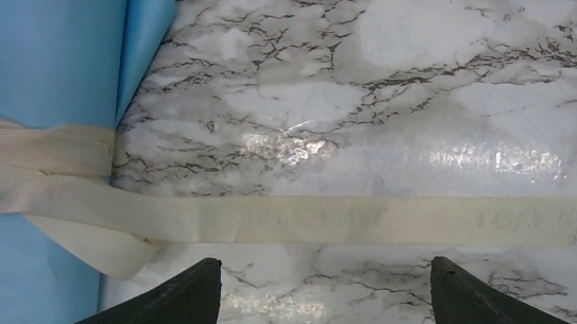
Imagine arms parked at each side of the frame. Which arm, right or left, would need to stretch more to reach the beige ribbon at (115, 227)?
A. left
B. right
B. right
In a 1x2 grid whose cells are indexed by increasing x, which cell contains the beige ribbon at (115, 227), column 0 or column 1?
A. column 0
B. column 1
A. column 0
